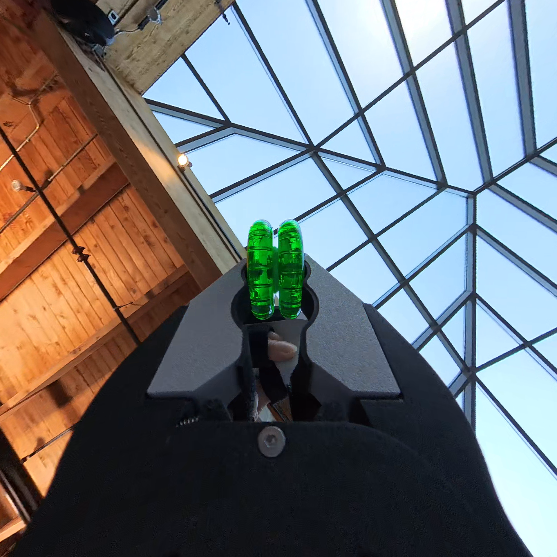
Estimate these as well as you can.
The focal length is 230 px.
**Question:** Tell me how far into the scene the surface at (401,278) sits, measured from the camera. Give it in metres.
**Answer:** 3.671 metres

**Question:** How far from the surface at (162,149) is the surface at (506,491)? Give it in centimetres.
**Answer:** 580.0 centimetres

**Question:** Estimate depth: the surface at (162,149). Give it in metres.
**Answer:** 2.339 metres

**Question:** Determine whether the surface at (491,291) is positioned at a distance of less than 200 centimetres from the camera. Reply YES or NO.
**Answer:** NO

